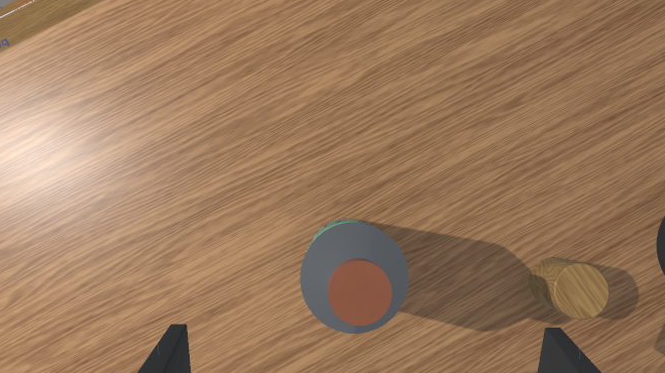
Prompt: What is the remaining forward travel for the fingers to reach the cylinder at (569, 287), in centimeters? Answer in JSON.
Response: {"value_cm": 19.4}

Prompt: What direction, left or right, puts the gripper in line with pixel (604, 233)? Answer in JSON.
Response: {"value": "right"}

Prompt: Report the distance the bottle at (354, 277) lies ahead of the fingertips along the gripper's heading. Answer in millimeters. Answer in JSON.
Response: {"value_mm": 98}

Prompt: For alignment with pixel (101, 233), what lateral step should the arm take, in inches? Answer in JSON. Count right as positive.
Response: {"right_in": -7.5}

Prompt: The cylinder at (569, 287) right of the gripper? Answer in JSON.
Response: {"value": true}

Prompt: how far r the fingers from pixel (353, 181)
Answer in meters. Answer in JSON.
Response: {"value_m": 0.265}

